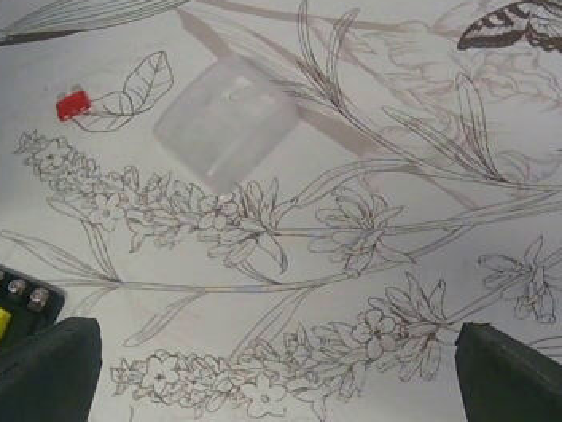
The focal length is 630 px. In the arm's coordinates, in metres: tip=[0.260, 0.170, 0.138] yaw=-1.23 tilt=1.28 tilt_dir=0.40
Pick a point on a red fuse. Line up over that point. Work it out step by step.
Red fuse: pixel (75, 104)
Going straight down, the gripper lands at: (341, 417)
Error right in the image ≈ -0.146 m
Error up in the image ≈ 0.181 m
Image right, in the arm's axes = (cos(yaw), sin(yaw)) = (cos(-1.23), sin(-1.23)) = (0.334, -0.942)
Image up, in the arm's axes = (-sin(yaw), cos(yaw)) = (0.942, 0.334)
Move = error right * image right + error up * image up = -0.146 * (0.334, -0.942) + 0.181 * (0.942, 0.334) = (0.122, 0.198) m
Goal = tip + move = (0.260, 0.170) + (0.122, 0.198) = (0.382, 0.368) m
Length of the move = sqrt(0.122^2 + 0.198^2) = 0.233 m
Lined up to begin with (within 0.02 m)? 0.233 >= 0.02, so no
